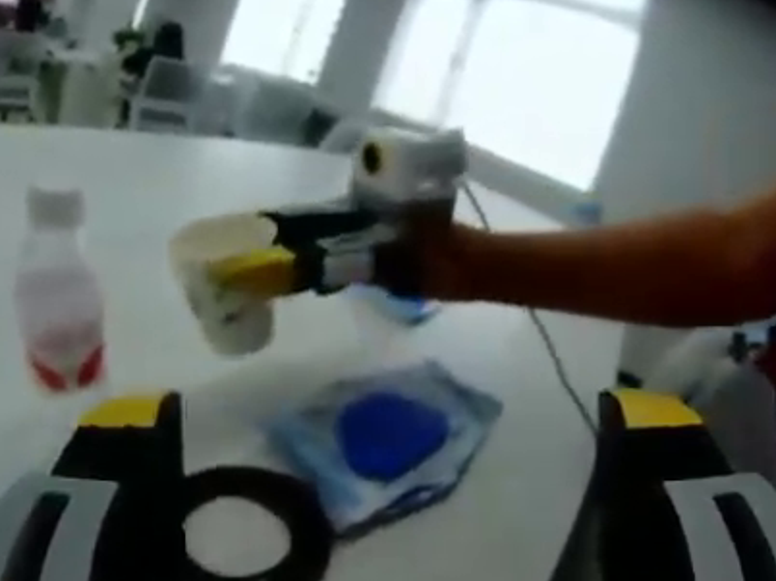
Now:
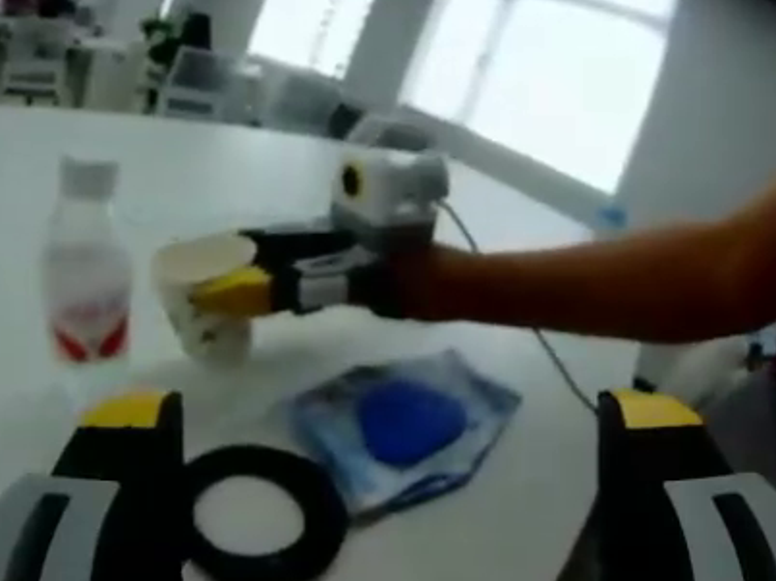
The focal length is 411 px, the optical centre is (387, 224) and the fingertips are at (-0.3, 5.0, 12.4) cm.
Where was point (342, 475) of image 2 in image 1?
[327, 492]
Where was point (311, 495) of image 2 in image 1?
[297, 513]
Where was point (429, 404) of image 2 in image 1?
[410, 415]
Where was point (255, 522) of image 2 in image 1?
[242, 543]
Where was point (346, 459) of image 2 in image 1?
[330, 475]
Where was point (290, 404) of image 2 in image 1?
[272, 423]
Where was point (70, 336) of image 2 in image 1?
[46, 365]
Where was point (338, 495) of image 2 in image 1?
[323, 512]
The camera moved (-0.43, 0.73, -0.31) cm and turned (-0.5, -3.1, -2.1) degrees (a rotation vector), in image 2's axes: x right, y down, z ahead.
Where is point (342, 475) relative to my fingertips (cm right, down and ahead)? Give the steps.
Match in image 1: (327, 492)
Lens distortion: too large to triangulate
Depth: about 22.8 cm
Right of the camera: about -2.9 cm
Down from the camera: about 16.2 cm
From the fingertips = (right, down, depth) - fingertips = (-2.9, 16.2, 22.8) - (-0.3, 5.0, 12.4) = (-2.6, 11.2, 10.4) cm
If I closed now, would that point be between the fingertips? no
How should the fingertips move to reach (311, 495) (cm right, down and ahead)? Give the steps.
Match in image 1: (297, 513)
Lens distortion: too large to triangulate
Depth: about 21.4 cm
Right of the camera: about -4.8 cm
Down from the camera: about 17.0 cm
From the fingertips = (right, down, depth) - fingertips = (-4.8, 17.0, 21.4) - (-0.3, 5.0, 12.4) = (-4.5, 12.0, 9.0) cm
If I closed now, would that point be between the fingertips? no
